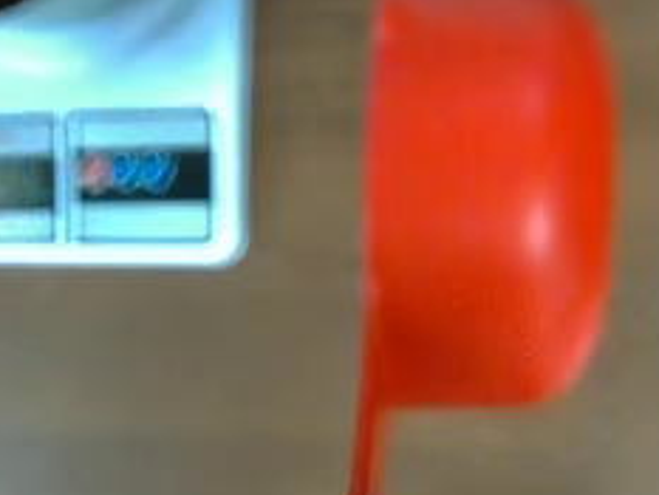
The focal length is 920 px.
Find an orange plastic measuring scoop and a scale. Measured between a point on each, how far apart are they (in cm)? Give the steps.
Orange plastic measuring scoop: at (487, 103), depth ~ 10.1 cm
Scale: at (80, 111), depth ~ 39.4 cm
Gap in the image plane ~ 14.6 cm
Depth gap = 39.4 - 10.1 = 29.3 cm
Straight-line distance = sqrt(gap in the image plane**2 + depth gap**2) = sqrt(14.6**2 + 29.3**2) = 32.7 cm
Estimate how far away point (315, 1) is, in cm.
39.4
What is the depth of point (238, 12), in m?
0.382
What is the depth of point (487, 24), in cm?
10.7
